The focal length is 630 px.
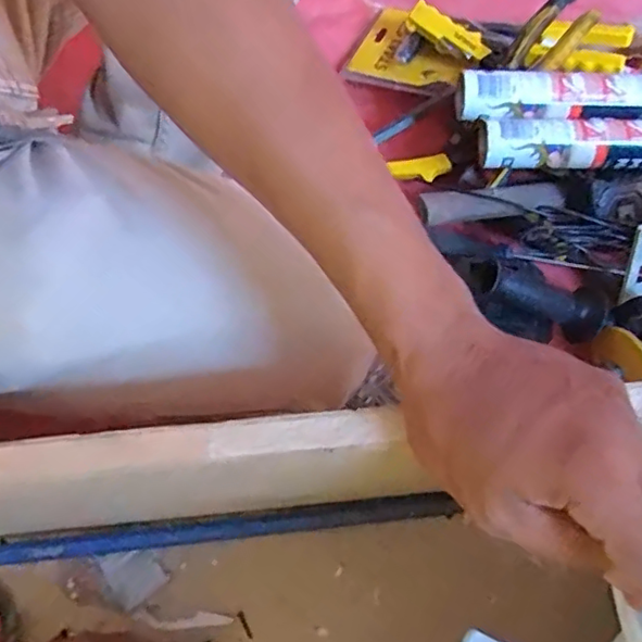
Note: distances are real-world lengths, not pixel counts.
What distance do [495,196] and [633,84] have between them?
6.93 inches

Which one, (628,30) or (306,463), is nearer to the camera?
(306,463)

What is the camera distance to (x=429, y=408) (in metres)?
0.244

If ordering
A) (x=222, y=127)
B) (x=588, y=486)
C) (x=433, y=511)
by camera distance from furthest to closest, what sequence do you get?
1. (x=433, y=511)
2. (x=222, y=127)
3. (x=588, y=486)

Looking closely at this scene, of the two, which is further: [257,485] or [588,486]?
[257,485]

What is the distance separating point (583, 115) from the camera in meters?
0.584

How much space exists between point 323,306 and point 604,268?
37.8 cm

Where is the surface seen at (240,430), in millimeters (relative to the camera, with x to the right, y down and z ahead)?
(-34, 47, 280)

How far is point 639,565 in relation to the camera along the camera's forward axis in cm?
21.0

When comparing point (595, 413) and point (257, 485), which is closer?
point (595, 413)

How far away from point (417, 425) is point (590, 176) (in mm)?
445

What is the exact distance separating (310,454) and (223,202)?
27.2 centimetres

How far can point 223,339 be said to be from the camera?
13.85 inches

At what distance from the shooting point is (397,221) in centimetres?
25.5

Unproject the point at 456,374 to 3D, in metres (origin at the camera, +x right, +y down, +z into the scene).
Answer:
(0.053, 0.020, 0.239)

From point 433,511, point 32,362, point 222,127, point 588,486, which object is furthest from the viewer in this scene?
point 433,511

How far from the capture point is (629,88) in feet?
1.885

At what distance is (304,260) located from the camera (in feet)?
1.224

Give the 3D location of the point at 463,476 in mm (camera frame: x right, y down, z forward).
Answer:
(55, 60, 240)

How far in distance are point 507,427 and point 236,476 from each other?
393 millimetres

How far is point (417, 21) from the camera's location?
70.7cm

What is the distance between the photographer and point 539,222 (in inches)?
22.87

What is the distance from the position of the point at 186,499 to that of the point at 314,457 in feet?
0.389
